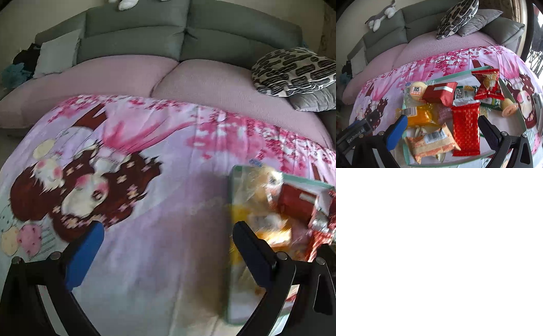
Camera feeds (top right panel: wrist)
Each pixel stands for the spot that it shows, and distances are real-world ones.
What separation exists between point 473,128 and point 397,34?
1120 mm

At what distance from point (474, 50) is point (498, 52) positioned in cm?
12.5

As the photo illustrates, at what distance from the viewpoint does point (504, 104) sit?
144mm

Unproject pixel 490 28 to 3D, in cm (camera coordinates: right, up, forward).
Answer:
(34.5, 40.0, 40.7)

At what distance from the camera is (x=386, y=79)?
38.9 cm

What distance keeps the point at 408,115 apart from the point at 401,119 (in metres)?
0.081

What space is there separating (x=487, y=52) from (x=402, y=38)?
3.024ft

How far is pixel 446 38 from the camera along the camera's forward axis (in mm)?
484

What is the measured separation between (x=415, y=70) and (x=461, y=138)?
12.57 inches

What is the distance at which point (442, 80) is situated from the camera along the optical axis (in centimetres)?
25.6

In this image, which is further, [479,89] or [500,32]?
[500,32]

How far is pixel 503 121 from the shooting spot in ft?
0.472

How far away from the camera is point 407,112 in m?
0.170

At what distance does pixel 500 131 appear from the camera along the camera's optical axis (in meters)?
0.133

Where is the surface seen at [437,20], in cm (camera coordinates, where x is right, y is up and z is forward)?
(-2.4, 68.0, 71.3)

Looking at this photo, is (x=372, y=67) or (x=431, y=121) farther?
(x=372, y=67)

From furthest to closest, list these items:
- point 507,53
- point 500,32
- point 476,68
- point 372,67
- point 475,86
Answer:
point 372,67
point 500,32
point 507,53
point 476,68
point 475,86

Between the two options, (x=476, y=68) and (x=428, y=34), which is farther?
(x=428, y=34)

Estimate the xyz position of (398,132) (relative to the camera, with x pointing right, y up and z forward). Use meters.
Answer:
(-0.047, -0.053, 0.075)

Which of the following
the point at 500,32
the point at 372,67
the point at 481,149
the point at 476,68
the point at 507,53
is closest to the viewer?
the point at 481,149

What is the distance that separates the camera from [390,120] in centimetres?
22.7

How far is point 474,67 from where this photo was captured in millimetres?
286

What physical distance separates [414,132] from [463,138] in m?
0.126
